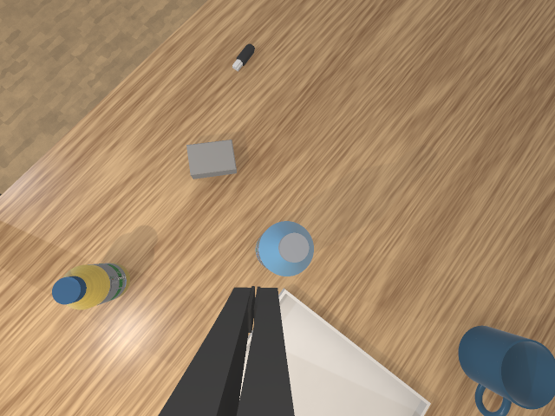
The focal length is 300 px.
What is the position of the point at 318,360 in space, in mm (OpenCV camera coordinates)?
(63, 233, 467)

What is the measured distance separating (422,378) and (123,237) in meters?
0.517

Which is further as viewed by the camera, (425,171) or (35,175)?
(425,171)

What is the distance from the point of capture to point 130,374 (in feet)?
1.441

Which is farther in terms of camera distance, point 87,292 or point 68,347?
point 68,347

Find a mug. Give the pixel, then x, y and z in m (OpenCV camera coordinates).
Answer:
(518, 368), at (0.380, 0.254, 0.481)

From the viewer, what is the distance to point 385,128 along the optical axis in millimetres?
540

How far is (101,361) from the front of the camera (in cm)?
43.8

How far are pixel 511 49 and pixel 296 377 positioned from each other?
71.9cm

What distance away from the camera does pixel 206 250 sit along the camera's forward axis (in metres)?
0.476

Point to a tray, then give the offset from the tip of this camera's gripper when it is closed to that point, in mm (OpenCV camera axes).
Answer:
(336, 371), offset (100, 215, 345)

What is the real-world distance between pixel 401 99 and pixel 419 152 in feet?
0.339

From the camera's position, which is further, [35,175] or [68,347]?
[35,175]

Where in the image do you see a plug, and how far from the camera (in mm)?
(244, 56), 515 mm

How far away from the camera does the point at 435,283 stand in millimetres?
508

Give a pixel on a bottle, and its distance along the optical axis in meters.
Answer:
(287, 249), 0.308 meters

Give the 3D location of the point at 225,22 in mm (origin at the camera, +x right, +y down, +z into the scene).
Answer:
(-92, -327, 536)

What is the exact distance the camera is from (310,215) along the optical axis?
0.502 meters

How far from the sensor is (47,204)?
460mm

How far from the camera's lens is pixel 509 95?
0.577 m

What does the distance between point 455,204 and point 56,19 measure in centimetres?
161.8

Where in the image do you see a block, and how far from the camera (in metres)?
(212,159), 0.469 metres
